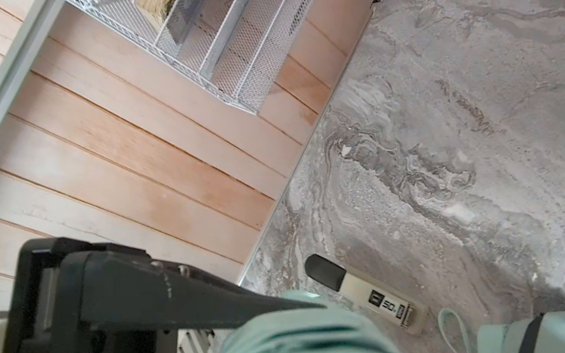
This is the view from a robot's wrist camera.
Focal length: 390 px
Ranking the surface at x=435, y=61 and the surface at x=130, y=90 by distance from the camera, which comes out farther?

The surface at x=130, y=90.

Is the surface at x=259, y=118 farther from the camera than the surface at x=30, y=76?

Yep.

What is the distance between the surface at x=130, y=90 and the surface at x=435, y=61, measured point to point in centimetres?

47.2 cm.

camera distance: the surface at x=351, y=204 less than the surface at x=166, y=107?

Yep.

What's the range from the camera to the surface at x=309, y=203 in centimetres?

64.9 cm.

